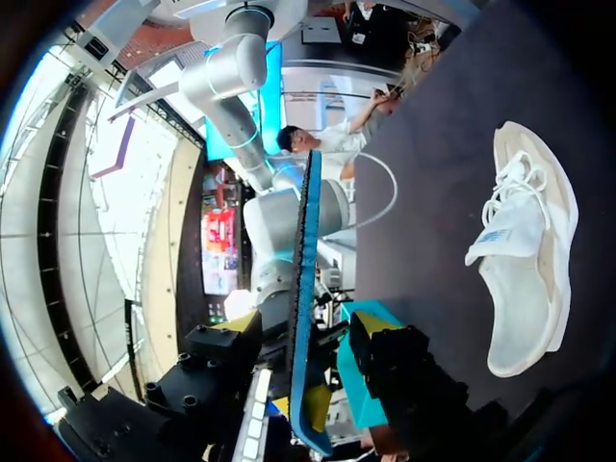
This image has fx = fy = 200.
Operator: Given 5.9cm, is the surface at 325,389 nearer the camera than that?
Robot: No.
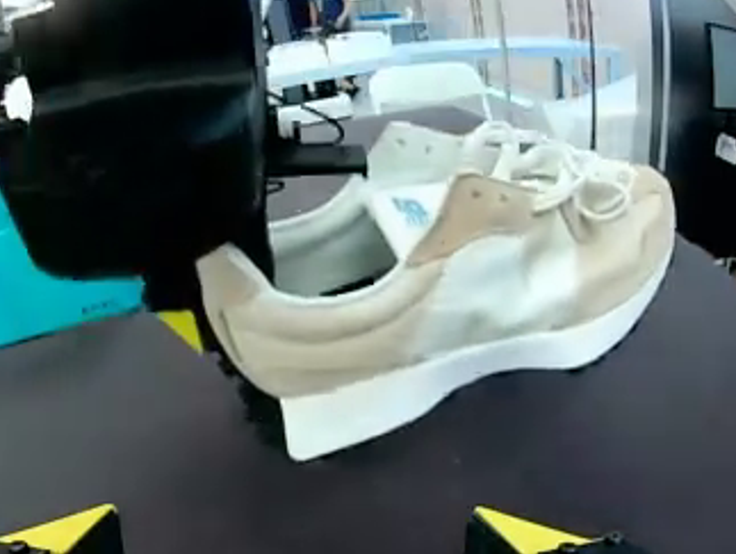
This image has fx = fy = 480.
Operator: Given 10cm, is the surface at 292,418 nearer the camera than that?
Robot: No.
